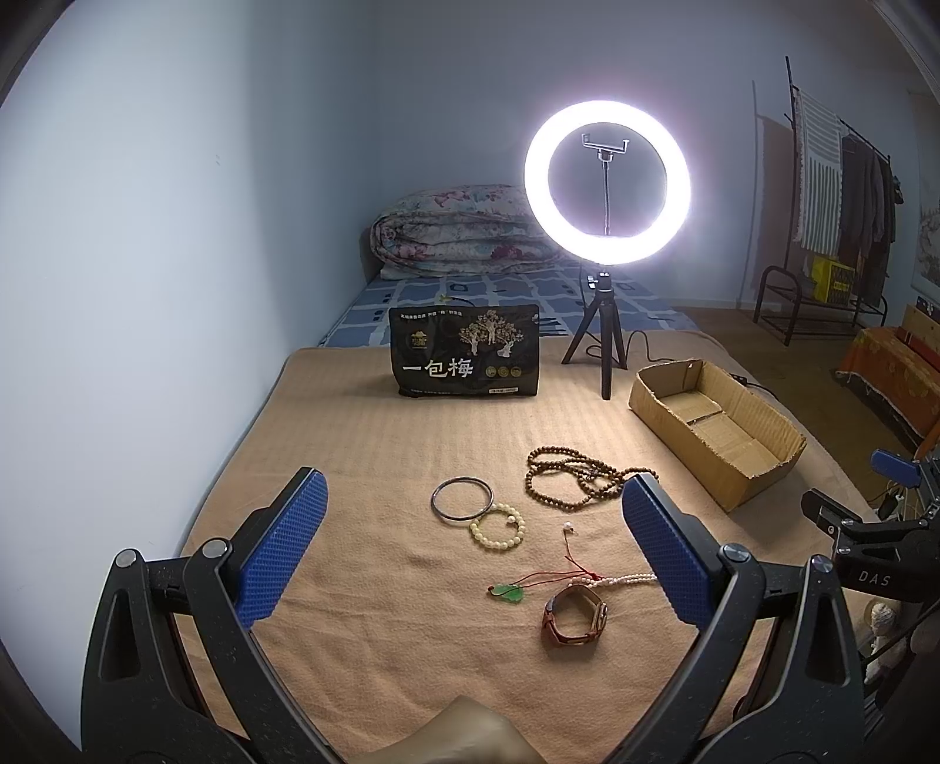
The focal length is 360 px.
How much is the width of the dark printed bag? In inches, please. 5.6 inches
Could you estimate how far the tan bedspread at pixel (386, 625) is from the camera? In inches, please. 10.5 inches
How long is the dark printed bag physically? In inches, please. 9.2 inches
How much is the distance from the tan bedspread at pixel (386, 625) to the brown leather watch at pixel (576, 590)? In inches, please. 7.1 inches
